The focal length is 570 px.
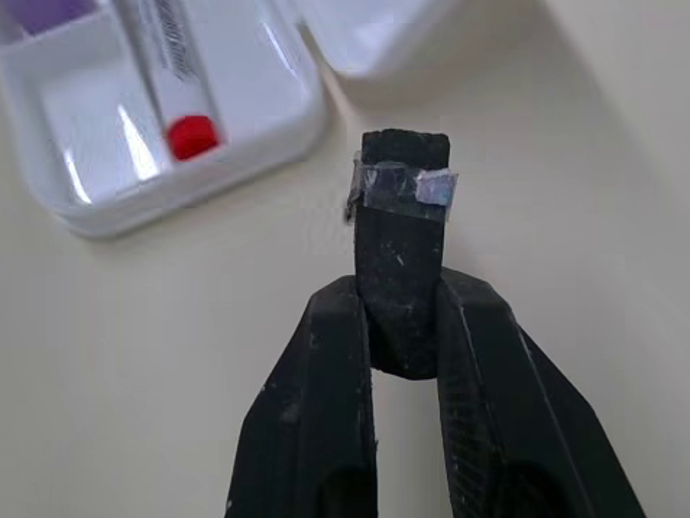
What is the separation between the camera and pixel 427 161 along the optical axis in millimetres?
90

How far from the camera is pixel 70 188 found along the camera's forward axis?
17.8 centimetres

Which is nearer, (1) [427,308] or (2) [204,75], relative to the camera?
(1) [427,308]

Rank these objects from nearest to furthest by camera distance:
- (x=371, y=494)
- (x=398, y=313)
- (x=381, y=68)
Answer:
(x=371, y=494) → (x=398, y=313) → (x=381, y=68)

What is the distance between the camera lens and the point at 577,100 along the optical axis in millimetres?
187

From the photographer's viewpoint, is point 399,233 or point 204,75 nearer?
point 399,233

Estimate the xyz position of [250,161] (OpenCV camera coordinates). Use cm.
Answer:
(-2.9, -3.1, 17.6)

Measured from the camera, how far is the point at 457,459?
7.7 centimetres

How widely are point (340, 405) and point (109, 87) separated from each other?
6.47 inches

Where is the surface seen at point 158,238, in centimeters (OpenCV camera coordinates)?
(-5.8, -0.7, 17.6)

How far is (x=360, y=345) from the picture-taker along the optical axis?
0.244 ft

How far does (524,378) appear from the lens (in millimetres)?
69

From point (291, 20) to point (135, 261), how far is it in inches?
3.74

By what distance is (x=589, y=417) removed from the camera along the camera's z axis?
0.07 metres

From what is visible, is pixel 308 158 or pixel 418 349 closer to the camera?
pixel 418 349

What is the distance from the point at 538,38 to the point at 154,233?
0.476 feet

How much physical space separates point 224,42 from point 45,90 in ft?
0.21

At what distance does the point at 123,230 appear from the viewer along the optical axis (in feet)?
0.58

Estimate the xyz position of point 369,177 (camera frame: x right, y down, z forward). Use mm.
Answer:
(4, -13, 89)

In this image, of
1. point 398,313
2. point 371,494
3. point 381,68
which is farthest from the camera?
point 381,68

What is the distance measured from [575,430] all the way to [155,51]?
0.16m

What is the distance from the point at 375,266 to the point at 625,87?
147 mm

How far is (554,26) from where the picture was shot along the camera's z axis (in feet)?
0.64
